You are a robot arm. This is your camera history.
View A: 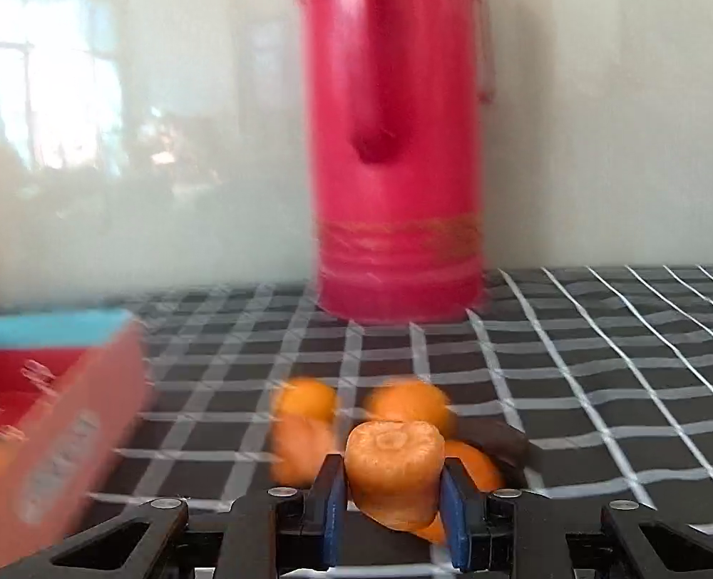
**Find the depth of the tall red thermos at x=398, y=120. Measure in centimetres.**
35.8

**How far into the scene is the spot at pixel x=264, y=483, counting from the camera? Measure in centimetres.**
23.3

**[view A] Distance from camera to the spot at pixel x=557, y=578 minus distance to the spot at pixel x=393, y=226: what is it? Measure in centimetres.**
-32.3

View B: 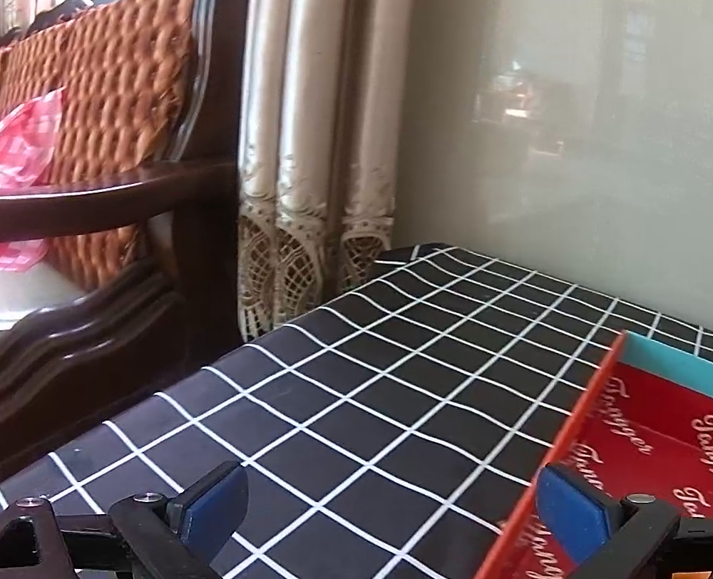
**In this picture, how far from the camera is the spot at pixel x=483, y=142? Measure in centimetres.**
56.9

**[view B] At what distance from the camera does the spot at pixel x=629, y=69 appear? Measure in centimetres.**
45.1

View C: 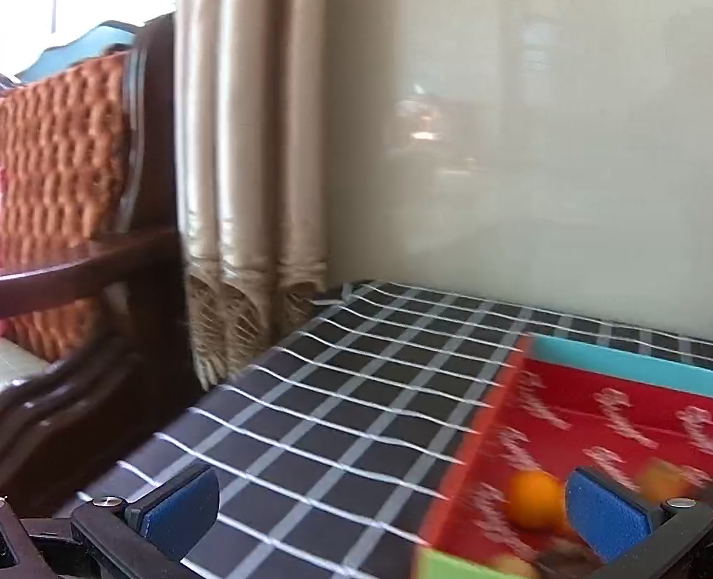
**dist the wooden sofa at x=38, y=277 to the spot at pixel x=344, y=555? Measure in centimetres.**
44.8

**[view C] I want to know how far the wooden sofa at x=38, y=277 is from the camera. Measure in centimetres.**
50.1

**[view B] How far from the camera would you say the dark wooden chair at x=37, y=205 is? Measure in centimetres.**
43.4

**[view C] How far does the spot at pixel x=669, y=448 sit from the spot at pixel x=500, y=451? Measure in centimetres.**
12.9

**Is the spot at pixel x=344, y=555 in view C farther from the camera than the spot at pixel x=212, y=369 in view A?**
no

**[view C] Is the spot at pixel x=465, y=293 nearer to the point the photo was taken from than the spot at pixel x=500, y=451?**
no

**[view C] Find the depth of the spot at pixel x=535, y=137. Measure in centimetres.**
57.1

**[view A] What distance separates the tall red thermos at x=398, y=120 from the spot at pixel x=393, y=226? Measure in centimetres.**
7.8

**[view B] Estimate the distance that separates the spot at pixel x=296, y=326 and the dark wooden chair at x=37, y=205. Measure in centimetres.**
28.6

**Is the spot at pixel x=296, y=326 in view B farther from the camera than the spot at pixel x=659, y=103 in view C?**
no

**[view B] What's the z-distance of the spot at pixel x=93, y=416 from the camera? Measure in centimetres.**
56.9

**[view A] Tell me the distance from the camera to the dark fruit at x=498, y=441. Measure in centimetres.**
20.8

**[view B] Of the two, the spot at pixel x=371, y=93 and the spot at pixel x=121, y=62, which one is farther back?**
spot at pixel x=121, y=62

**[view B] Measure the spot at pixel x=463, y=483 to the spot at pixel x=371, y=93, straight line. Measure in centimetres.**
42.0

